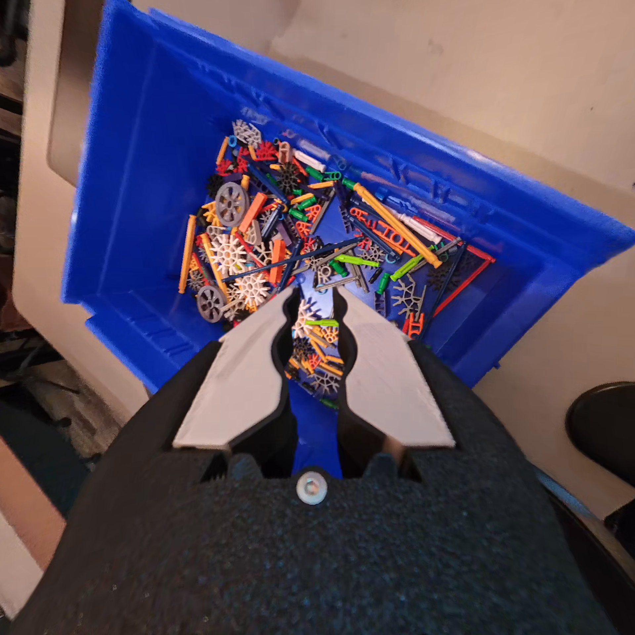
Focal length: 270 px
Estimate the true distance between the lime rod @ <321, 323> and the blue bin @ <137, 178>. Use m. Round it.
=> ~0.19 meters.
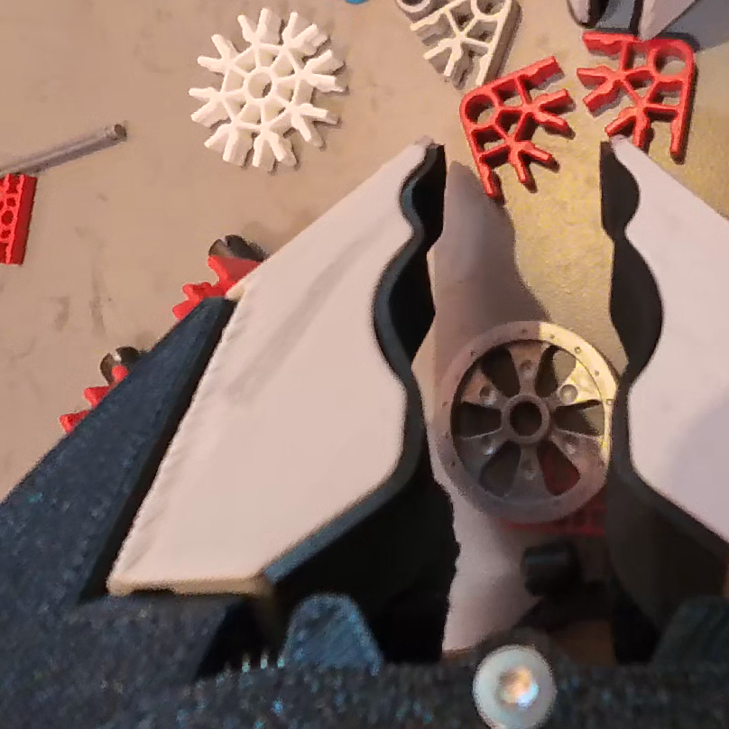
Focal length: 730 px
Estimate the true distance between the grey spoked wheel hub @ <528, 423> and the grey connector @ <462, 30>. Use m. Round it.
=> ~0.09 meters.
